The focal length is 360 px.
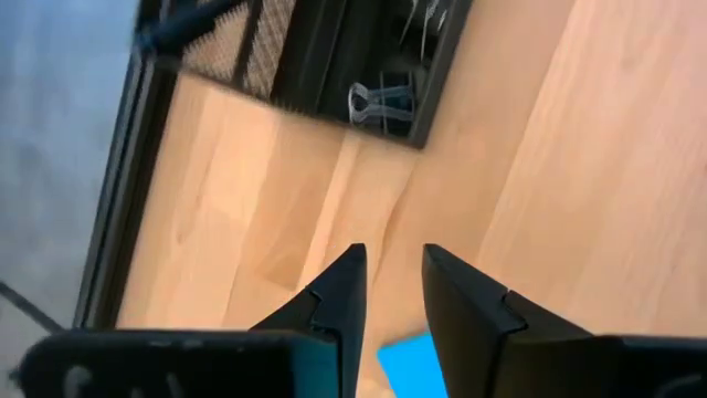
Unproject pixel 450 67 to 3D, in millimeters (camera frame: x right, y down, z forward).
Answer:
(50, -73, 193)

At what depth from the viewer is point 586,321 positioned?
170mm

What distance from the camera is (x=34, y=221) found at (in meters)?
1.521

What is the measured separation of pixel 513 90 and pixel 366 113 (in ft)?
0.254

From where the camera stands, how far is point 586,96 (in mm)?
171

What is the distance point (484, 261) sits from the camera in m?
0.187

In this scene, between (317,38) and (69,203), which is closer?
(317,38)

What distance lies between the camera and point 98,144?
1.384m

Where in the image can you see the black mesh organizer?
(330, 55)

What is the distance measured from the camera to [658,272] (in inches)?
6.30

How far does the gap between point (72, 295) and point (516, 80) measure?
1.816m

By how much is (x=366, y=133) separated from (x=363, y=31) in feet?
0.201

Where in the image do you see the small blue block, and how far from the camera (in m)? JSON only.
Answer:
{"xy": [414, 359], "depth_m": 0.197}

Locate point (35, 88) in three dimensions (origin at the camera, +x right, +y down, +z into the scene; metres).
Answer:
(-1.378, -0.488, 1.520)

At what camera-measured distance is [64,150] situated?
1460mm

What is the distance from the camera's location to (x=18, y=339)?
1546mm

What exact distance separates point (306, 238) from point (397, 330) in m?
0.077

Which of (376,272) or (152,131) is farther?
(152,131)

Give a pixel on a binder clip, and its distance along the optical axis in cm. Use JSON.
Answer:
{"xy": [380, 100], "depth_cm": 20.0}

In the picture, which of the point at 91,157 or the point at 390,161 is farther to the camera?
the point at 91,157
